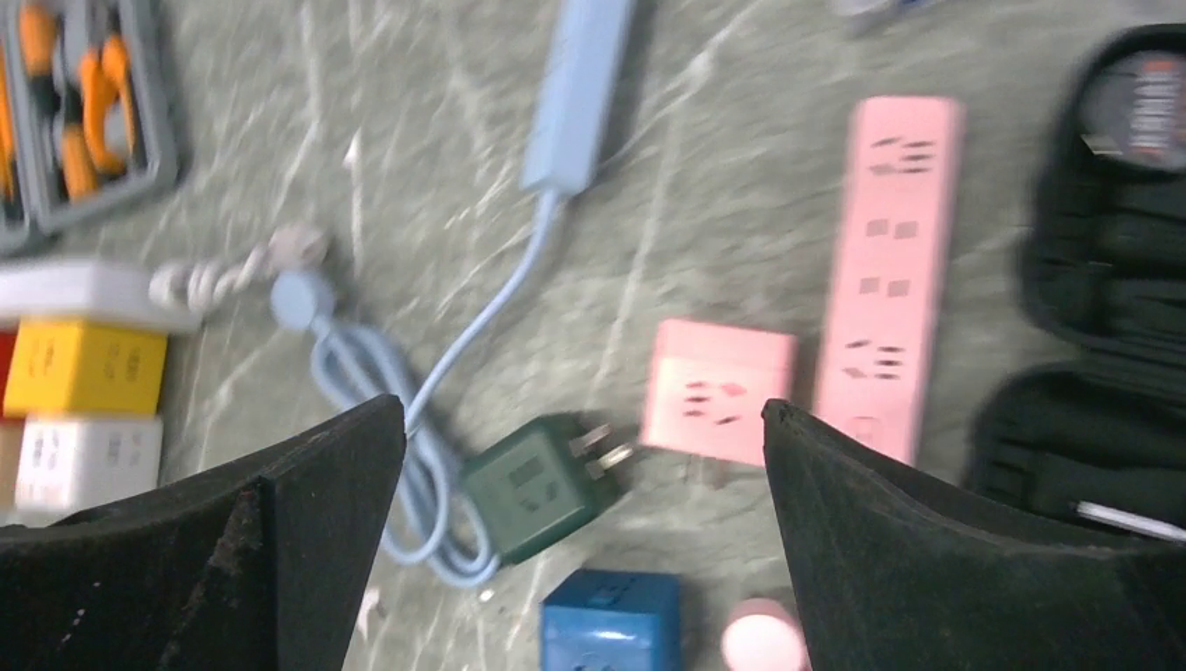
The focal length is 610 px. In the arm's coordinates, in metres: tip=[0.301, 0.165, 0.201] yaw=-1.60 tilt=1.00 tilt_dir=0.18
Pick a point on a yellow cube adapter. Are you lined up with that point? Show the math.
Yellow cube adapter: at (88, 366)
Where the gripper would land if it went straight down: (680, 400)
Offset right in the picture ~ -0.377 m
Offset up in the picture ~ 0.019 m
Picture right, in the arm's axes = (cos(yaw), sin(yaw)) = (cos(-1.60), sin(-1.60)) = (-0.029, -1.000)
Picture up, in the arm's axes = (-sin(yaw), cos(yaw)) = (1.000, -0.029)
Move = offset right * picture right + offset up * picture up = -0.377 * (-0.029, -1.000) + 0.019 * (1.000, -0.029) = (0.030, 0.376) m
Goal = tip + move = (0.301, 0.165) + (0.030, 0.376) = (0.331, 0.541) m
Length of the move = sqrt(0.030**2 + 0.376**2) = 0.377 m
Lined up (within 0.02 m)? 0.377 >= 0.02, so no
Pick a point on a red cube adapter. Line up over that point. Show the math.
Red cube adapter: at (722, 366)
Where the gripper would land if it went straight down: (680, 400)
Offset right in the picture ~ 0.019 m
Offset up in the picture ~ 0.016 m
Picture right, in the arm's axes = (cos(yaw), sin(yaw)) = (cos(-1.60), sin(-1.60)) = (-0.029, -1.000)
Picture up, in the arm's axes = (-sin(yaw), cos(yaw)) = (1.000, -0.029)
Move = offset right * picture right + offset up * picture up = 0.019 * (-0.029, -1.000) + 0.016 * (1.000, -0.029) = (0.015, -0.019) m
Goal = tip + move = (0.301, 0.165) + (0.015, -0.019) = (0.316, 0.146) m
Length of the move = sqrt(0.015**2 + (-0.019)**2) = 0.024 m
Lined up before the move (within 0.02 m)? 0.024 >= 0.02, so no
